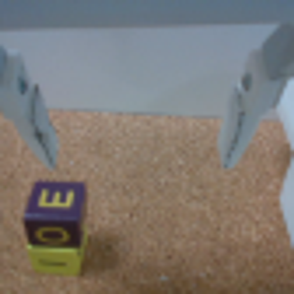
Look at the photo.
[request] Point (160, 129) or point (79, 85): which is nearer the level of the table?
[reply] Point (160, 129).
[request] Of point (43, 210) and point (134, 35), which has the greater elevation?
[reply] Point (134, 35).
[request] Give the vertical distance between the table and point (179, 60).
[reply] 0.065 metres.
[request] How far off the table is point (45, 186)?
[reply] 0.069 metres.
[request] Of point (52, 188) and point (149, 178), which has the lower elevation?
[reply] Point (149, 178).
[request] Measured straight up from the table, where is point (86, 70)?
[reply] 0.046 metres.
